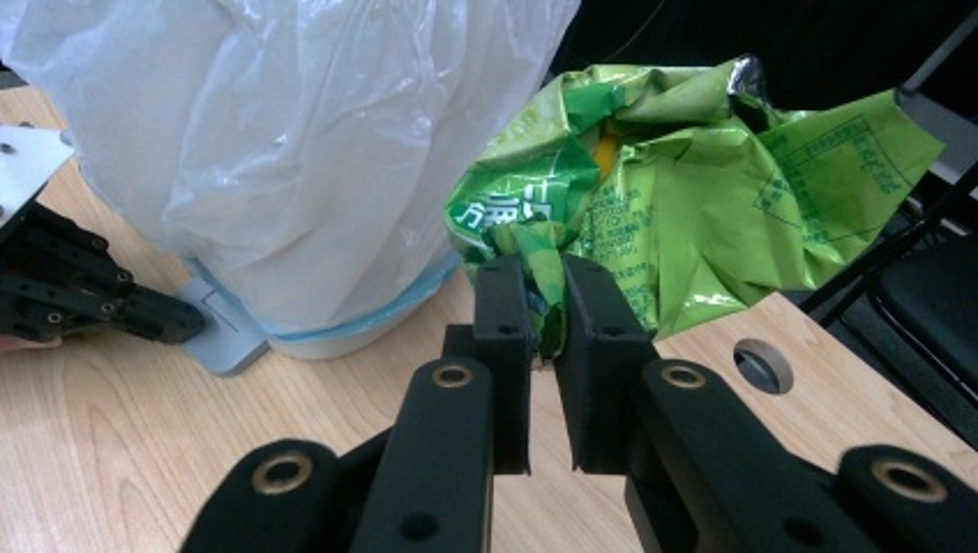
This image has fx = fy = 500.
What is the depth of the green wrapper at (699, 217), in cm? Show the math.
Real span: about 6.2 cm
Opposite edges: (674, 70), (716, 317)
Span in the image = sqrt((716 - 674)^2 + (317 - 70)^2) = 251 px
Distance = focal length * real span / span in the image = 500 * 6.2 / 251 = 12.4 cm
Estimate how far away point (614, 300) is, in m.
0.09
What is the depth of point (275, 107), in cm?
15.0
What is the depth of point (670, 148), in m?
0.12
